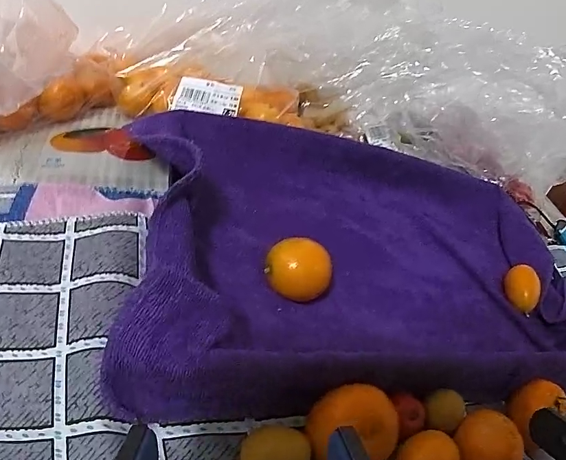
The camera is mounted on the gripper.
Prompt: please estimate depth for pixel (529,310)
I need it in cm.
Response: 29 centimeters

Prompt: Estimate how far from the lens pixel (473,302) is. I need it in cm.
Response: 29 centimeters

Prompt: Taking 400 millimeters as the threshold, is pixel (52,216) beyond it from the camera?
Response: Nope

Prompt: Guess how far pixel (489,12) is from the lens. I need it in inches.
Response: 17 inches

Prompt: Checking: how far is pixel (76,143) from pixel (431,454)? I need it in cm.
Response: 30 centimeters

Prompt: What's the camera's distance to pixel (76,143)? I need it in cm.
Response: 29 centimeters

